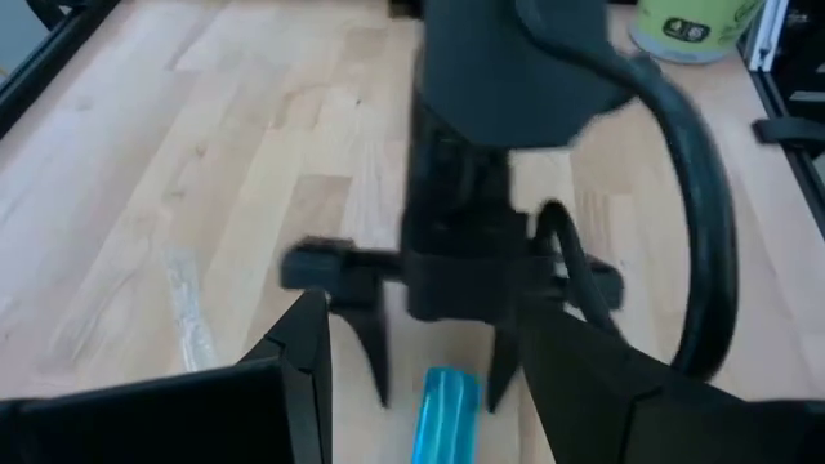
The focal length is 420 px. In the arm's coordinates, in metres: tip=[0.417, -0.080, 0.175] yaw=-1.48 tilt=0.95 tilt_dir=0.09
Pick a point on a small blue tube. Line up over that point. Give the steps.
Small blue tube: at (445, 436)
Spot straight below the gripper: (434, 425)
Gap right in the image ≈ 0.007 m
Gap up in the image ≈ -0.006 m
Image right, in the arm's axes = (cos(yaw), sin(yaw)) = (cos(-1.48), sin(-1.48)) = (0.091, -0.996)
Image up, in the arm's axes = (-sin(yaw), cos(yaw)) = (0.996, 0.091)
Move = gap right * image right + gap up * image up = 0.007 * (0.091, -0.996) + (-0.006) * (0.996, 0.091) = (-0.005, -0.008) m
Goal = tip + move = (0.417, -0.080) + (-0.005, -0.008) = (0.412, -0.088) m
Distance to move = sqrt((-0.005)^2 + (-0.008)^2) = 0.009 m
Lined up before moving (within 0.02 m)? 0.009 < 0.02, so yes
